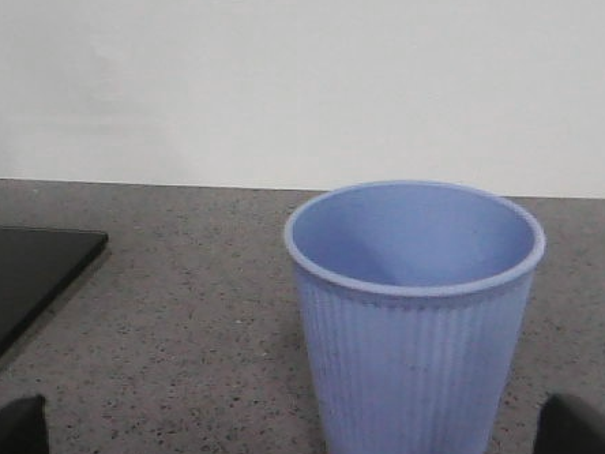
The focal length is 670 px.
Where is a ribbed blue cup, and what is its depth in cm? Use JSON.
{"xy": [413, 270], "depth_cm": 25.1}
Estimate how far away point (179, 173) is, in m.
0.54
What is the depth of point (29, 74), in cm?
51.8
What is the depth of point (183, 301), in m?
0.39
